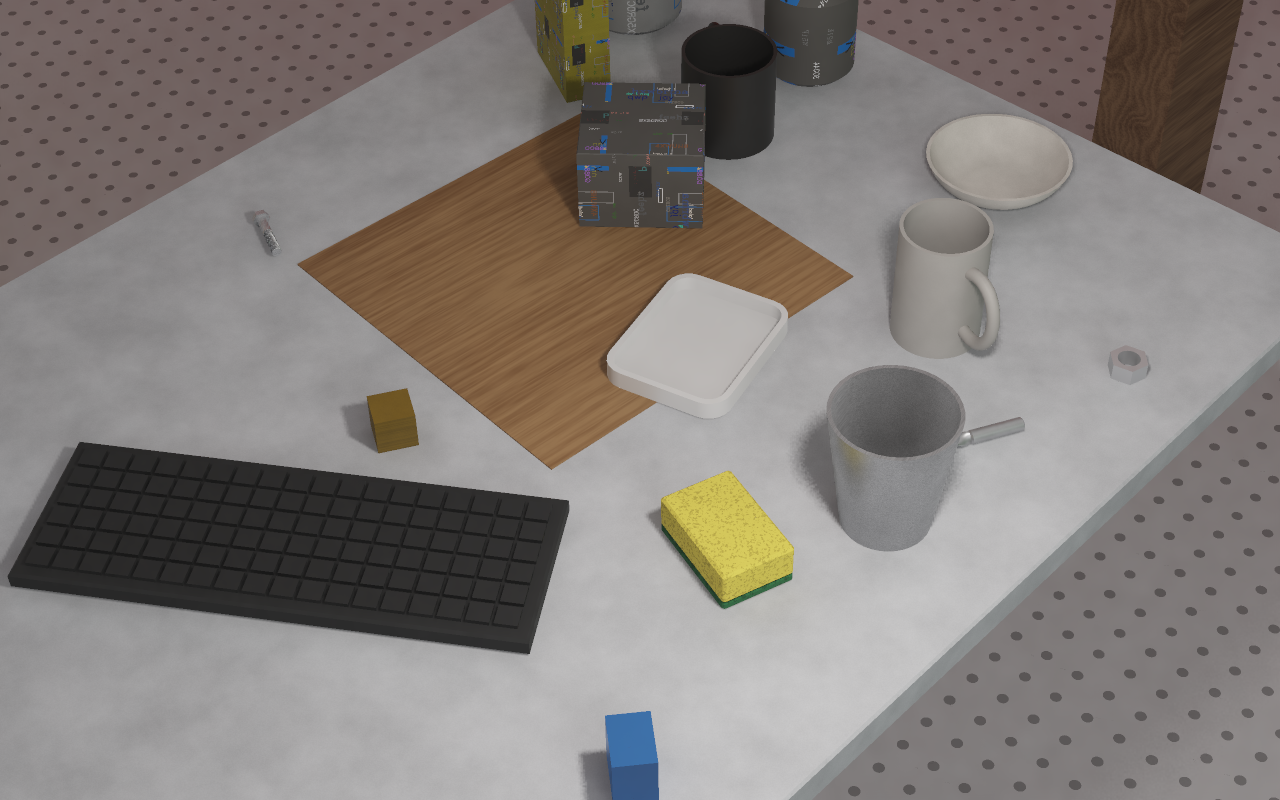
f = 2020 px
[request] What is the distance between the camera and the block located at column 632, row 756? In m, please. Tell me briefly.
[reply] 1.21 m or so.
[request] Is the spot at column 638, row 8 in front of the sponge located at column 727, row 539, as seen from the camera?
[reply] No.
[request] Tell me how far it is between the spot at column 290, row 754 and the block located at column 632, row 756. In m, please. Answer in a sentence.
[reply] They're about 0.22 m apart.
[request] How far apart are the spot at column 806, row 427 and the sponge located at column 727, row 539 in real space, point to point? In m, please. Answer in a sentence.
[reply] The distance is about 0.16 m.
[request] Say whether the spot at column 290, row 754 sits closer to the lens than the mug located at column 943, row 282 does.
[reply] Yes.
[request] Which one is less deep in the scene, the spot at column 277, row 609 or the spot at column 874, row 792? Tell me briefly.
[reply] The spot at column 277, row 609, it seems.
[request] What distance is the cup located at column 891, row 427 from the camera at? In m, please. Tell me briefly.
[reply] 1.39 m.
